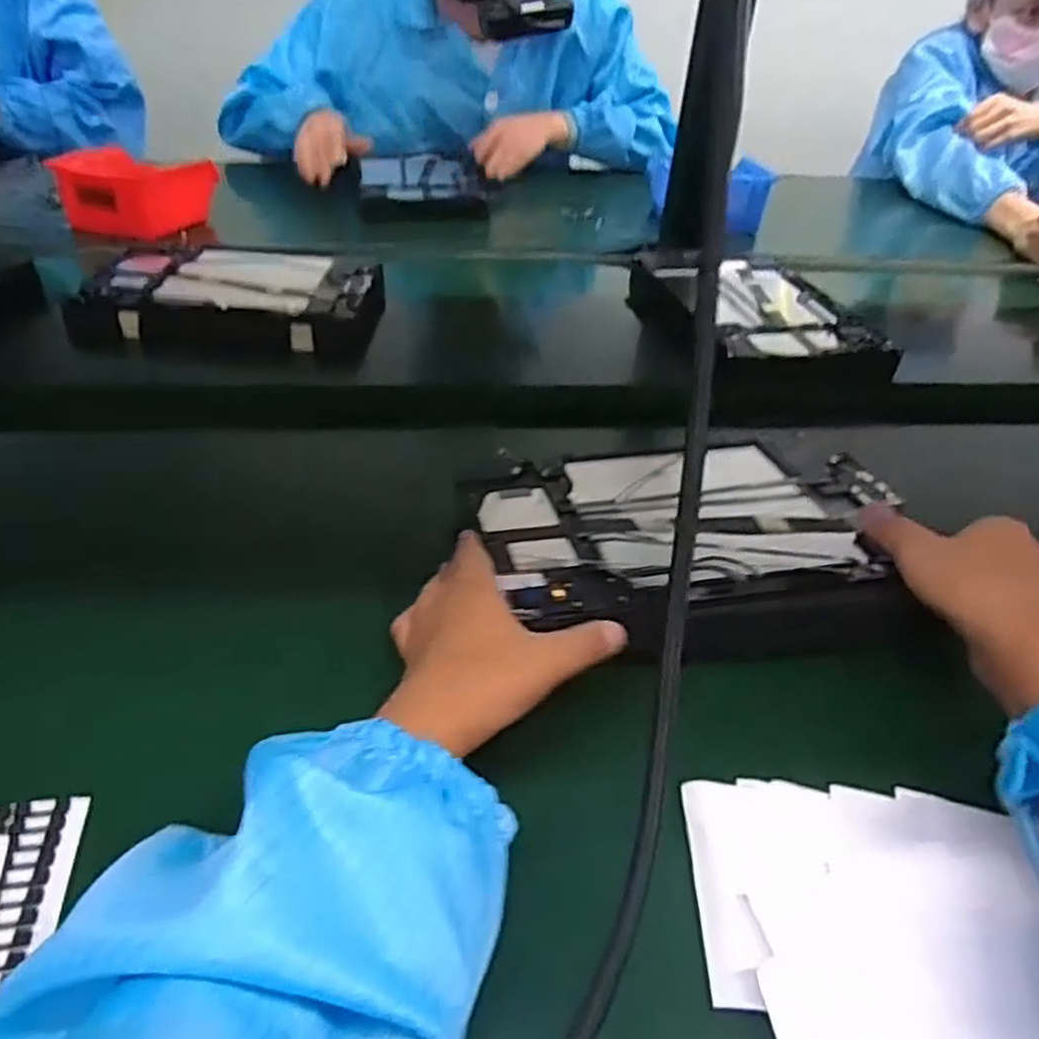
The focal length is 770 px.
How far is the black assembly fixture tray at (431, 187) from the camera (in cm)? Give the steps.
Opposite edges: (357, 187), (490, 187)
Physical size: about 16.5 cm
Size in the image = 490 - 357 = 133 px
Depth = focal length * physical size / size in the image = 770 * 16.5 / 133 = 95.5 cm
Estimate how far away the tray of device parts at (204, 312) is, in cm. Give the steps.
Opposite edges: (70, 298), (383, 316)
Physical size: about 28.0 cm
Size in the image = sqrt((383 - 70)^2 + (316 - 298)^2) = 314 px
Depth = focal length * physical size / size in the image = 770 * 28.0 / 314 = 68.7 cm
